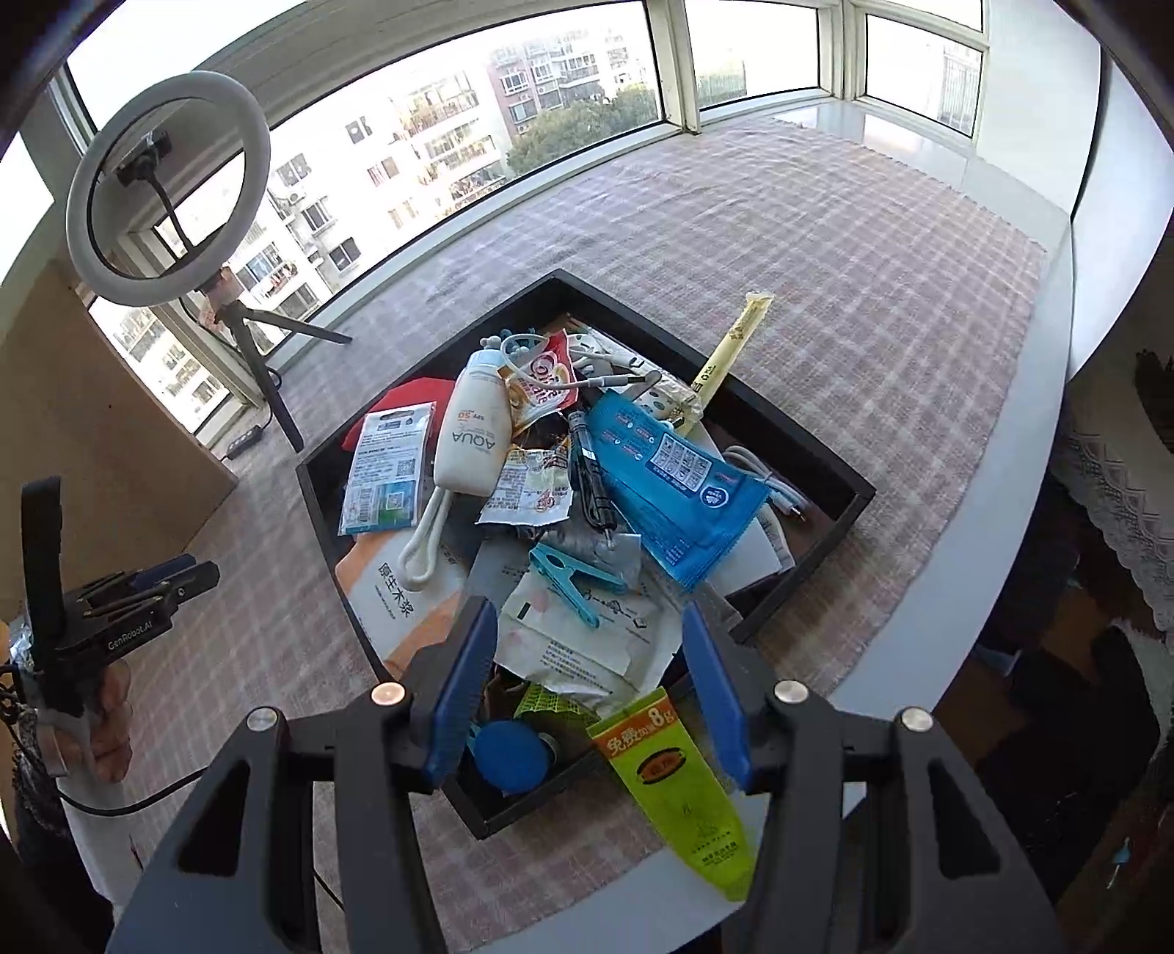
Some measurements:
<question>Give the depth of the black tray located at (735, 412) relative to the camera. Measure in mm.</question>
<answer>306 mm.</answer>
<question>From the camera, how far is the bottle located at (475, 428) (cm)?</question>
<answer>26.9 cm, roughly.</answer>
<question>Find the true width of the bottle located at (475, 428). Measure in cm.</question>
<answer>My estimate is 4.4 cm.</answer>
